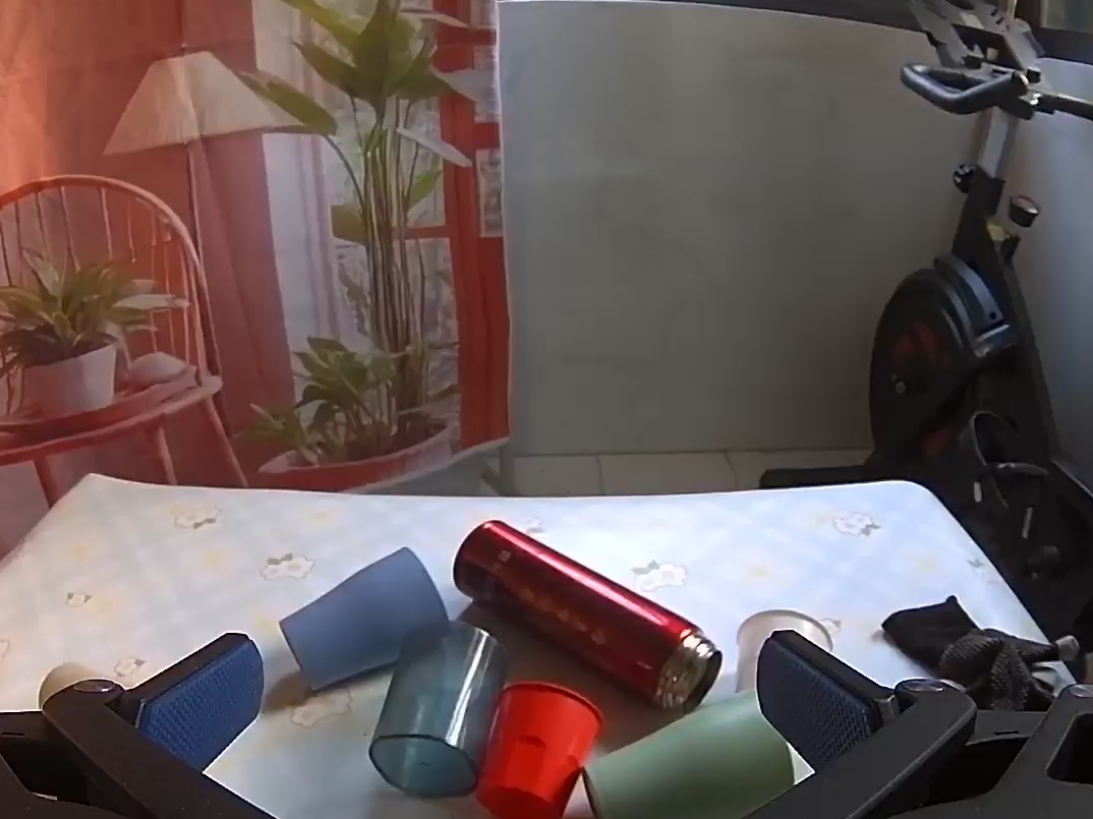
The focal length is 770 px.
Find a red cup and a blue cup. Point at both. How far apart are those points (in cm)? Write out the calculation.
Red cup: pixel (542, 738), depth ≈ 39.9 cm
Blue cup: pixel (355, 628), depth ≈ 48.9 cm
Gap across the image ≈ 12.7 cm
Depth gap = 48.9 − 39.9 = 9.0 cm
Straight-line distance = √(gap across the image² + depth gap²) = √(12.7² + 9.0²) = 15.6 cm
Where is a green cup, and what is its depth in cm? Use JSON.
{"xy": [717, 761], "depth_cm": 36.7}
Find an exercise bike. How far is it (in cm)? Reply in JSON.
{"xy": [943, 361], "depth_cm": 117.9}
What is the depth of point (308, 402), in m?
1.170
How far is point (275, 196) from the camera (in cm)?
100.1
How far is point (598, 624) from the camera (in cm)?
48.1
